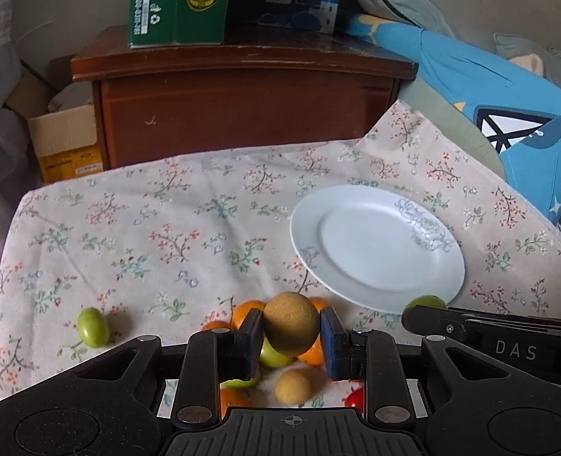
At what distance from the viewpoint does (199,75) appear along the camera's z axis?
38.4cm

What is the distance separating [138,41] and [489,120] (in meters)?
0.446

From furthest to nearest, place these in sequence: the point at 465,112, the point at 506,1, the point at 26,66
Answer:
the point at 506,1
the point at 26,66
the point at 465,112

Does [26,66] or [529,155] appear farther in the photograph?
[26,66]

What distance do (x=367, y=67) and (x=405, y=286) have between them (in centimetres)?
31.7

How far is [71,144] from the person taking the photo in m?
0.480

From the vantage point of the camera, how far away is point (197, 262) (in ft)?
1.075

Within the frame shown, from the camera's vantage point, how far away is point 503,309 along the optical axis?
0.314 m

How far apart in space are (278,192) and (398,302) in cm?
21.0

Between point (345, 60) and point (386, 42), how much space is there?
0.573 feet

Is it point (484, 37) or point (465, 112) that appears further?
point (484, 37)

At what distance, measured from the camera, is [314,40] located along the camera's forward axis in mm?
475

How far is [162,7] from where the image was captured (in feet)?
1.007

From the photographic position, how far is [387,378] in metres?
0.073

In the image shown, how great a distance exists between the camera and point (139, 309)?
276 mm

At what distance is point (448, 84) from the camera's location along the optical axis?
0.417 meters

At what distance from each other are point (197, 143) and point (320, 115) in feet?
0.616

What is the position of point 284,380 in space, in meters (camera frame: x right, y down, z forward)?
(0.002, 0.107, 0.222)

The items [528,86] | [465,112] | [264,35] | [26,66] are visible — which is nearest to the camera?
[528,86]

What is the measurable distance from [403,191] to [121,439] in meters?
0.472

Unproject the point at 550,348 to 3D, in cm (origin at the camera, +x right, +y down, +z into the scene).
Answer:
(10.6, 4.7, 9.6)

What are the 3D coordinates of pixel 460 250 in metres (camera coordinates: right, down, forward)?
(0.215, 0.027, 0.365)

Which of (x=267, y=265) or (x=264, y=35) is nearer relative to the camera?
(x=267, y=265)
